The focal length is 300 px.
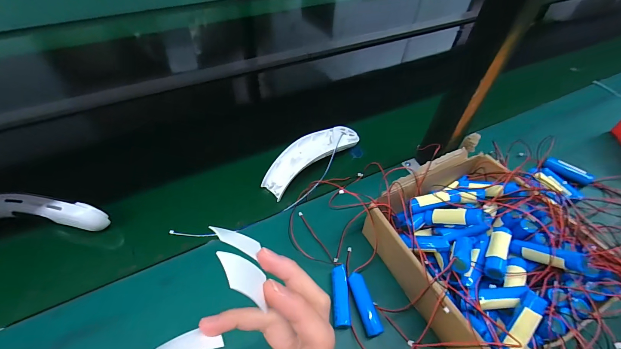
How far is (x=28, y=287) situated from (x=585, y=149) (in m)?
0.922

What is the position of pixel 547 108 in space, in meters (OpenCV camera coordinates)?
(0.505, -0.140, 0.656)

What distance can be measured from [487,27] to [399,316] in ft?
1.155

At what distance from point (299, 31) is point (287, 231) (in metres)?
2.286

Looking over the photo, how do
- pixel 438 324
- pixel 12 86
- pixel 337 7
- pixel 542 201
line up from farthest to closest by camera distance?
1. pixel 337 7
2. pixel 12 86
3. pixel 542 201
4. pixel 438 324

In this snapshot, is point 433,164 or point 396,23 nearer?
point 433,164

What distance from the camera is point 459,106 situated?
41.2 centimetres

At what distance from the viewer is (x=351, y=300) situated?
351mm

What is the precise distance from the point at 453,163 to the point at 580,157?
0.319 meters

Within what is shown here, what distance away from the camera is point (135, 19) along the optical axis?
1.222 metres

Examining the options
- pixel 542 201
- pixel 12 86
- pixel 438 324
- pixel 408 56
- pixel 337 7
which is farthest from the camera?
pixel 408 56

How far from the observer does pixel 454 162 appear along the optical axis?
1.365ft

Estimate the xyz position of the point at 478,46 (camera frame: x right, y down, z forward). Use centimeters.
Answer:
(20.1, -15.3, 36.8)

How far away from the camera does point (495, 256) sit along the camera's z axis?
0.323 m

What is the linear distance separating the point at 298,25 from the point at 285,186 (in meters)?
2.204

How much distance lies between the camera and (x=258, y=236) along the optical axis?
1.255ft

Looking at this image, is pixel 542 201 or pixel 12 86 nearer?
pixel 542 201

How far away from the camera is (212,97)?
3.776 feet

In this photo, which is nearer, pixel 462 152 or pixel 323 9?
pixel 462 152

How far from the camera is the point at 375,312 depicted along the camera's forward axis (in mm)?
343

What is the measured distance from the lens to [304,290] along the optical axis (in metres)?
0.184

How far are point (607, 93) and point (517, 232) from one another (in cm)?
58.8

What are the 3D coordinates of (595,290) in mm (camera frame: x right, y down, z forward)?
(291, 119, 314)
